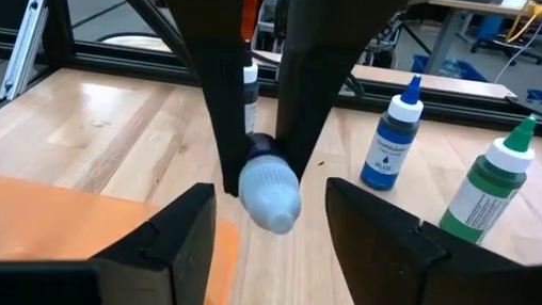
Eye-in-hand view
- width (the blue bottle @ (x=399, y=123)): 3.3 centimetres
- the blue bottle @ (x=399, y=123) span: 11.5 centimetres
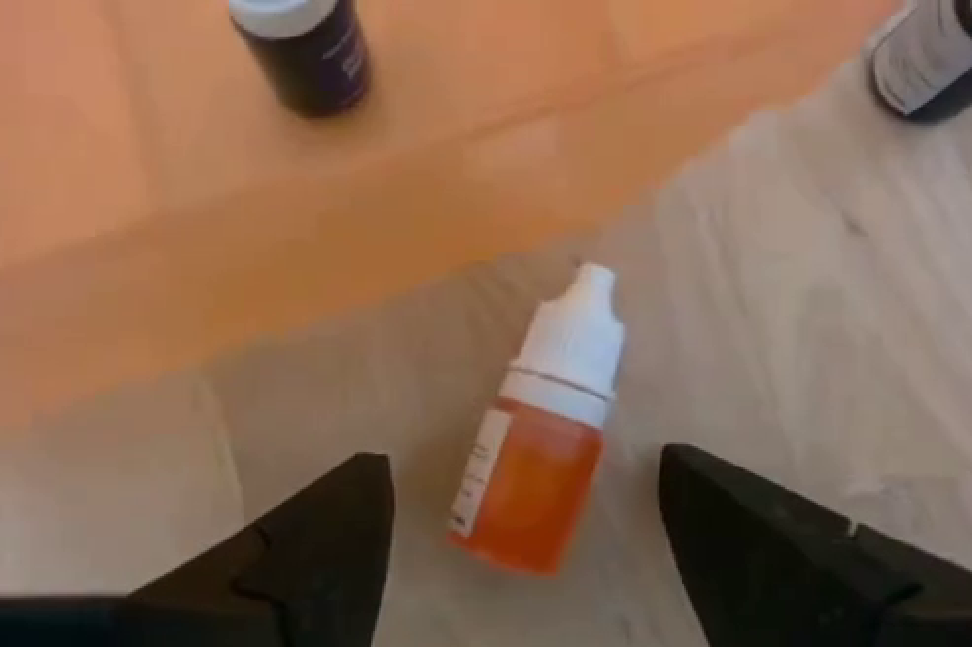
- width (the orange bottle): 1.7 centimetres
- the orange bottle span: 5.1 centimetres
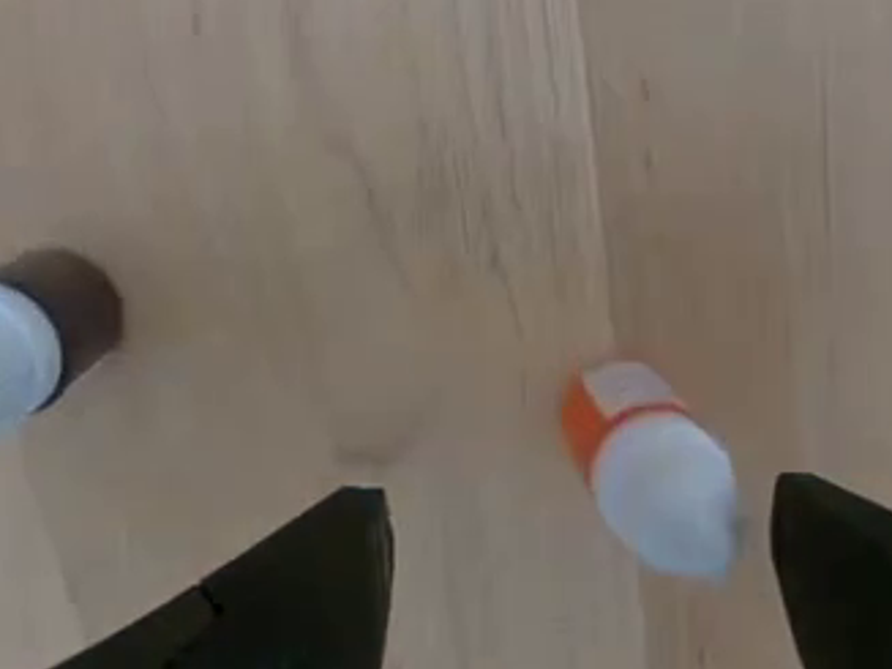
- width (the small orange-bodied food coloring bottle @ (x=656, y=471)): 1.6 centimetres
